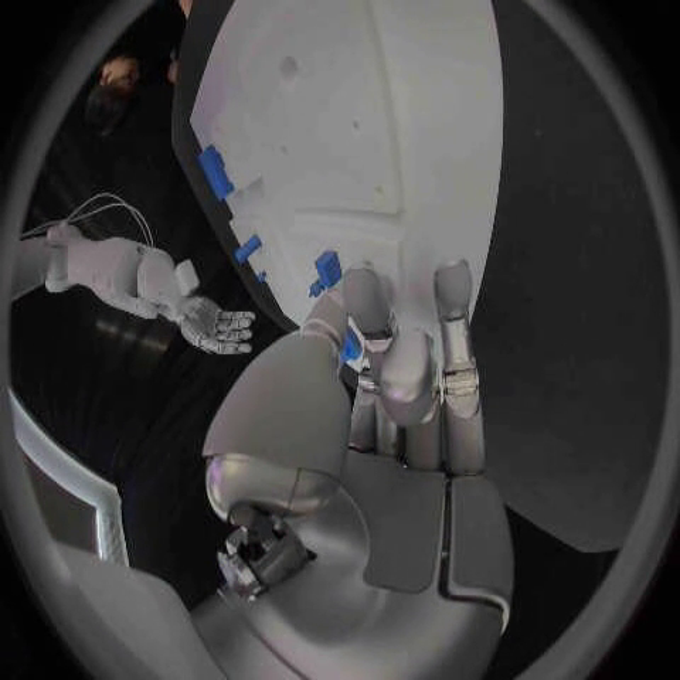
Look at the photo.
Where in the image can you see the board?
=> (383, 128)
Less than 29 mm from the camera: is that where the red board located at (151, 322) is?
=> no red board in this image
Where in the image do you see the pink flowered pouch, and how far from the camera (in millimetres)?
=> can't see any pink flowered pouch
